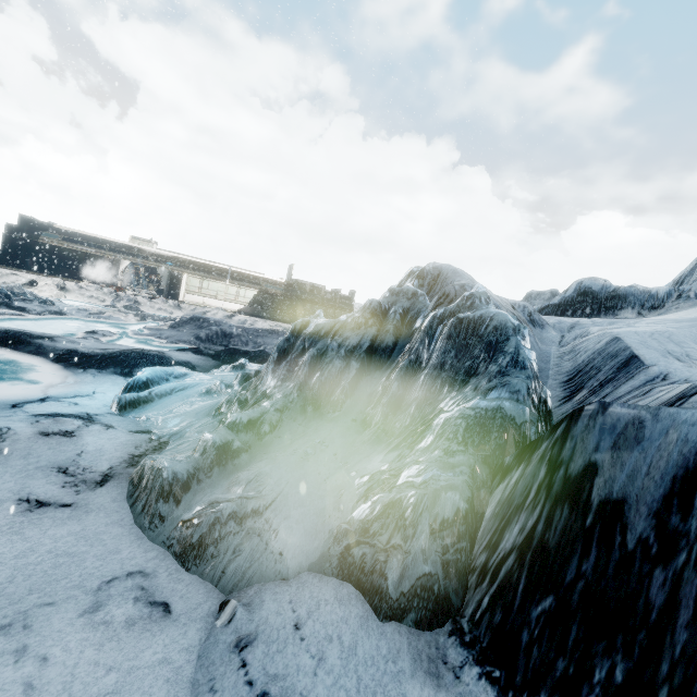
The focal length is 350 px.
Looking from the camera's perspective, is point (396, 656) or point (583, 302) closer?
point (396, 656)

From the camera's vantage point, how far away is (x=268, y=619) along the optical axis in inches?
135

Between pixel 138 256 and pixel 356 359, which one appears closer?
pixel 356 359

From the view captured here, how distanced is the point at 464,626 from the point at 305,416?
3424mm

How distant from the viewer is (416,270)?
9344mm

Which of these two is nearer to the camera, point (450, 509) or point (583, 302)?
point (450, 509)

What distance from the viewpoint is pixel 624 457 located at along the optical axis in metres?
2.69

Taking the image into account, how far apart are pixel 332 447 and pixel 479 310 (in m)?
2.94

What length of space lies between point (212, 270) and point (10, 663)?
123 ft

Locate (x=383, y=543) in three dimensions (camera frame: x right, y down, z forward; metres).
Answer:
(0.36, 2.01, 3.59)

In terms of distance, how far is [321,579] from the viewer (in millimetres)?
3723

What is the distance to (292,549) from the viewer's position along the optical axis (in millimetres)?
4004

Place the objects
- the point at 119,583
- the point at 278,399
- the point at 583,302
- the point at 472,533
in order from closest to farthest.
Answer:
the point at 472,533
the point at 119,583
the point at 278,399
the point at 583,302

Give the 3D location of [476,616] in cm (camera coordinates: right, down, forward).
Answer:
(114, 240, 311)

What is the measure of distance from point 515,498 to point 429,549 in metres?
0.96

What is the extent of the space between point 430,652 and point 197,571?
2.77 metres

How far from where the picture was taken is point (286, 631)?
3.27m

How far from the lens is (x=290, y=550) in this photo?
13.1 ft

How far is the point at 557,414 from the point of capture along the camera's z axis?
5449 mm

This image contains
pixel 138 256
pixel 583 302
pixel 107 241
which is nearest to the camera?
pixel 583 302

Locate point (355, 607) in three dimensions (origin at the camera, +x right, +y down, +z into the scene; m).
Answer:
(0.07, 2.53, 3.41)

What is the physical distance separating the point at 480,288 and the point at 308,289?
35701mm

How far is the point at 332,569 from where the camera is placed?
3.76m
